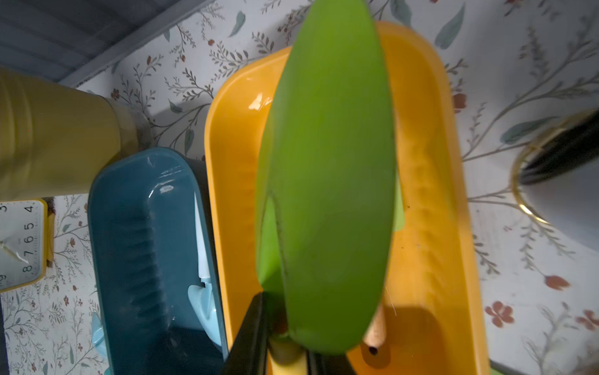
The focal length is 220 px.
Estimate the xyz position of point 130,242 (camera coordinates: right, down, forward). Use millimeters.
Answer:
(-208, 62, 257)

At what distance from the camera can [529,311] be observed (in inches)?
6.37

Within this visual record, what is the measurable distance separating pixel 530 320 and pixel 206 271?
262 millimetres

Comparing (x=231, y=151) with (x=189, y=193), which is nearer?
(x=231, y=151)

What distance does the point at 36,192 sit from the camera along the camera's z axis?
7.58 inches

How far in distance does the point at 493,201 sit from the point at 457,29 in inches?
4.87

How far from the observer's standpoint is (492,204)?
0.17 m

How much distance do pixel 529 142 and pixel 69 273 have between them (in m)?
0.62

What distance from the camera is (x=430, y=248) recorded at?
0.569 feet

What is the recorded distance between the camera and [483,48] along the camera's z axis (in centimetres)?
16.3

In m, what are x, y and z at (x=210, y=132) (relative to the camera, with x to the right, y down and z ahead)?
(-0.072, -0.041, 0.169)

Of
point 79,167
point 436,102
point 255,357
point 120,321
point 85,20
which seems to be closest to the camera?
point 255,357

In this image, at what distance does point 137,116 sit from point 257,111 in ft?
0.58

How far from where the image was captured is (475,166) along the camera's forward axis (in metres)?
0.17

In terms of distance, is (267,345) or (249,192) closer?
(267,345)

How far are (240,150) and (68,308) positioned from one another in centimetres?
45.0

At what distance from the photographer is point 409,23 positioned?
178mm

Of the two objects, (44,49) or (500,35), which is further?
(44,49)

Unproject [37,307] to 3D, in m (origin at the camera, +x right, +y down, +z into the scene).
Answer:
(-0.510, 0.218, 0.400)

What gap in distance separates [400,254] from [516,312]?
8.2 cm

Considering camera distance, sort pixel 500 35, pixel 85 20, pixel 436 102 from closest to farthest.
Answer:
pixel 436 102
pixel 500 35
pixel 85 20

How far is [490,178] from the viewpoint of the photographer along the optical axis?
16.5 cm

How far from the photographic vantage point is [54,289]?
37.6 cm
